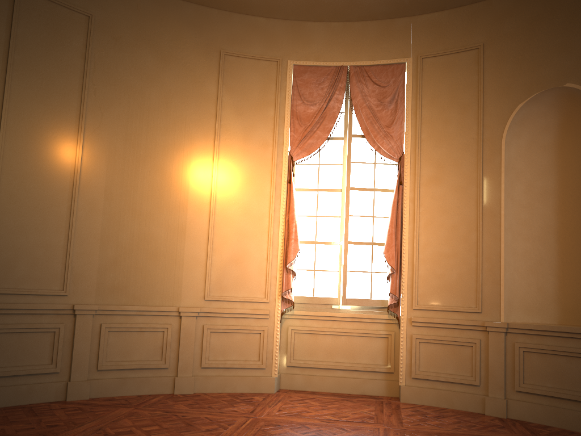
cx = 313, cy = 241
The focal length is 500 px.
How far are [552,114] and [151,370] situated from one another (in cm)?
484

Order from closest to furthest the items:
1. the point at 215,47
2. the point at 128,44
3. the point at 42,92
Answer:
1. the point at 42,92
2. the point at 128,44
3. the point at 215,47

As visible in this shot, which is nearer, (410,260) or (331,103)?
(410,260)

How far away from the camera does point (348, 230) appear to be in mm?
5688

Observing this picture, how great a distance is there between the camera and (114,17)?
205 inches

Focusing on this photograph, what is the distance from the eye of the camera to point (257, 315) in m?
5.49

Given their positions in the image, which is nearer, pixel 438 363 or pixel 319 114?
pixel 438 363

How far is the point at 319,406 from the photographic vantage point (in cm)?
490

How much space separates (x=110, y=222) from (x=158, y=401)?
1817 mm

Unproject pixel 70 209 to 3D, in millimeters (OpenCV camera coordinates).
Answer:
(-2336, -302, 4823)

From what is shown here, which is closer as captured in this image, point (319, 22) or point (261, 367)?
point (261, 367)

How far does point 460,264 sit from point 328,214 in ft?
5.27

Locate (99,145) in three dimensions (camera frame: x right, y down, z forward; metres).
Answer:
(-2.14, -0.95, 5.02)

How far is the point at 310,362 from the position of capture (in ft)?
18.7

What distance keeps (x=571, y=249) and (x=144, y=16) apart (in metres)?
5.03

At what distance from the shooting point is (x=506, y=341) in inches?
191

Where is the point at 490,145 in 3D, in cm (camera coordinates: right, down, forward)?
(181, -98, 515)

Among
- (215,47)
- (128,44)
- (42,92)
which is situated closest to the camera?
(42,92)

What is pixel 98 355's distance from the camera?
193 inches

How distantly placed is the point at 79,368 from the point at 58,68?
2.85 m

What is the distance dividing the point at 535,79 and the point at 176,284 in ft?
13.7

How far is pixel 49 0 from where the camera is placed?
4778mm

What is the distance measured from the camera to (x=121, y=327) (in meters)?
5.02
